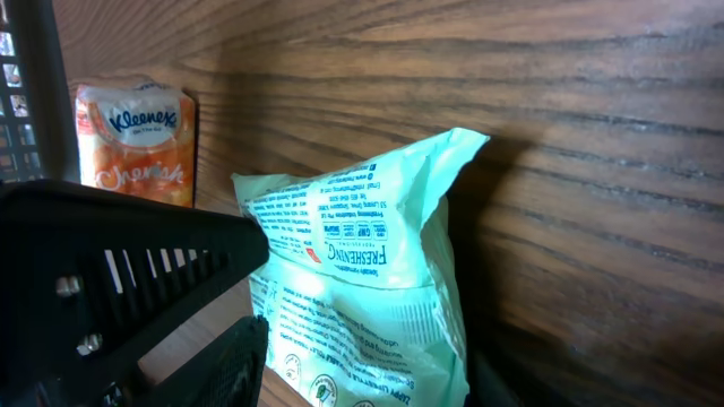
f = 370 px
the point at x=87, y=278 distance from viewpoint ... 4 inches
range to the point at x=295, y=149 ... 6 inches
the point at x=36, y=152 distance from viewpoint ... 19 inches
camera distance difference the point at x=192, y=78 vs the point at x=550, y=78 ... 5 inches
